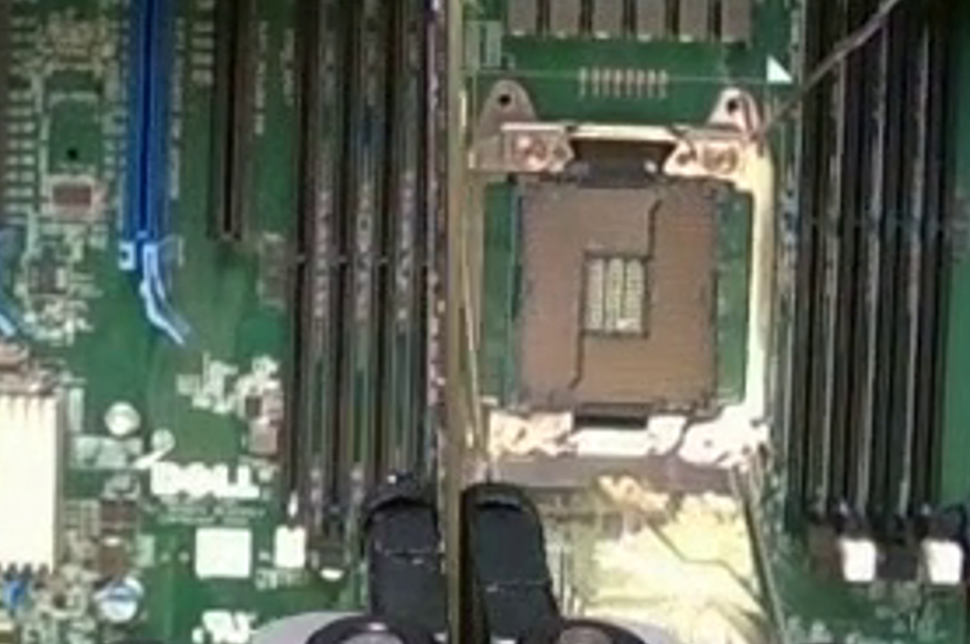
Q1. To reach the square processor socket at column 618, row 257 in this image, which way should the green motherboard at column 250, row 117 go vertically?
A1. down

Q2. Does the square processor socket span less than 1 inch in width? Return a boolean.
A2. false

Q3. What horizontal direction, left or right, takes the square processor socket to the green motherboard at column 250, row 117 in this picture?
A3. left

